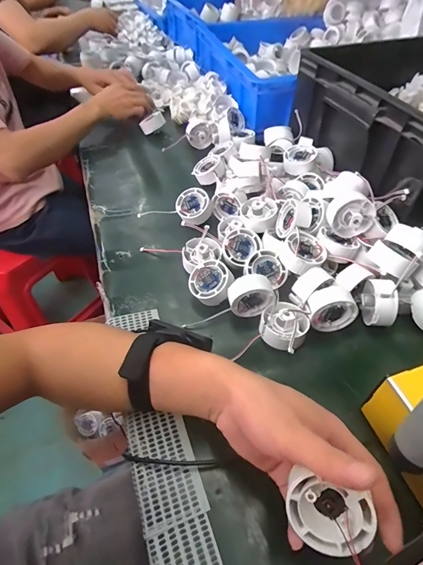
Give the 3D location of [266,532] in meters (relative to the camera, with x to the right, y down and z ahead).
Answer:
(0.045, 0.203, 0.265)

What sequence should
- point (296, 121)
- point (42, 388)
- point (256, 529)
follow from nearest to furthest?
point (256, 529)
point (42, 388)
point (296, 121)

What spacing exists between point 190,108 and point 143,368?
674mm

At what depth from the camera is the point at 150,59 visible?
956 millimetres

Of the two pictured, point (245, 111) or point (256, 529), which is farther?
point (245, 111)

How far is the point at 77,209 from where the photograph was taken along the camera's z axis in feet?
2.950

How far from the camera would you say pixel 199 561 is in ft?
0.843

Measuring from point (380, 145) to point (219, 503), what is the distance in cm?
49.2

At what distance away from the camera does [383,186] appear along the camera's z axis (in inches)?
18.75

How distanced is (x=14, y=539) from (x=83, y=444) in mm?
417

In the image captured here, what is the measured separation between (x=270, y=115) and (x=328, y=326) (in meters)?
0.480

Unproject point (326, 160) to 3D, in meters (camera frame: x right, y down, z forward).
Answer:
(0.206, -0.218, 0.584)

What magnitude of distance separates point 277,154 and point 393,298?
0.358 metres

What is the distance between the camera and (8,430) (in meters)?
1.058

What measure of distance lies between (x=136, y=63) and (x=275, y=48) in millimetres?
396

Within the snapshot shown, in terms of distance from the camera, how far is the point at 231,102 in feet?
2.390

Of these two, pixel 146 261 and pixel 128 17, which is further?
pixel 128 17

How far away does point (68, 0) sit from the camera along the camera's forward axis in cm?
165.9

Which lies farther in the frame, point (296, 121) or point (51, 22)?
point (51, 22)

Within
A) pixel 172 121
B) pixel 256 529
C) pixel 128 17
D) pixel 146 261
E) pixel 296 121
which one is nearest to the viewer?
pixel 256 529

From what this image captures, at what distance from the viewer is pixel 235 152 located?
61.7cm

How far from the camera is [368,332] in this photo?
0.387 meters

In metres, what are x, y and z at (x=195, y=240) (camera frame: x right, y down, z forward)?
(-0.023, -0.059, 0.460)
